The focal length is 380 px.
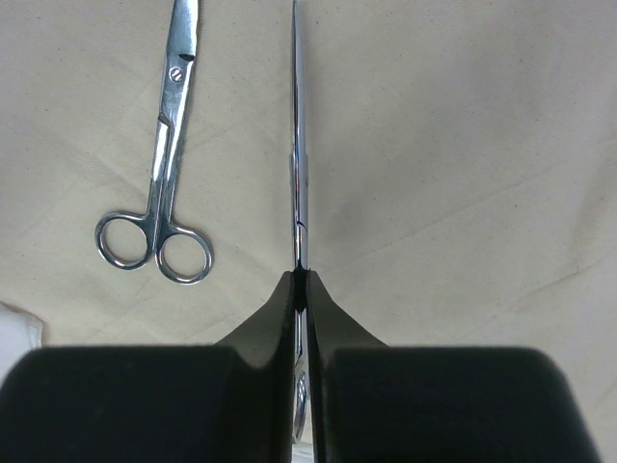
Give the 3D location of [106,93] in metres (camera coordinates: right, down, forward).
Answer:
(-0.075, -0.052, 0.140)

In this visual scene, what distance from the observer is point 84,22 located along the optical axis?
131 mm

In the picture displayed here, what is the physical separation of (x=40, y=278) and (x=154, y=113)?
0.100m

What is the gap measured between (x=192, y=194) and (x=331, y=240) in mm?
62

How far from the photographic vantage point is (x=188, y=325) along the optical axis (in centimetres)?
18.1

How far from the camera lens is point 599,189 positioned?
0.487ft

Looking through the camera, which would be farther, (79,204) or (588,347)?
(588,347)

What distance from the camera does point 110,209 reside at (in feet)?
0.523

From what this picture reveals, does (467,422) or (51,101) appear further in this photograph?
(51,101)

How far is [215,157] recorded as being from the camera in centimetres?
14.9

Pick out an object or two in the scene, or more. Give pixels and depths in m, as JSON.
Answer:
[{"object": "beige cloth", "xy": [463, 145], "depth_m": 0.144}, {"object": "scissors", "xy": [159, 193], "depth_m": 0.155}, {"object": "tweezers", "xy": [298, 145], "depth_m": 0.144}]

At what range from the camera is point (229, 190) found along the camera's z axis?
154 millimetres

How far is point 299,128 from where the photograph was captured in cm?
14.2

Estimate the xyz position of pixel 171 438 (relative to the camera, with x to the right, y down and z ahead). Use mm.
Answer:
(-10, 16, 28)

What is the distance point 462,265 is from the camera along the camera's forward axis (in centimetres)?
16.4

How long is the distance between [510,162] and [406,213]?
4.5 cm

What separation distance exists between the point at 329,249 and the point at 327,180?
0.101ft
